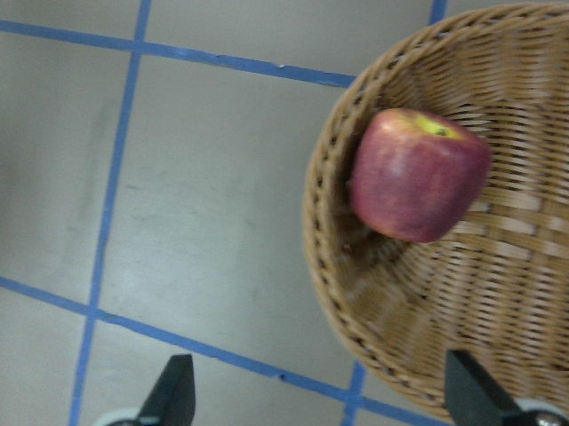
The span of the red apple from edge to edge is 70mm.
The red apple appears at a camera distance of 221mm.
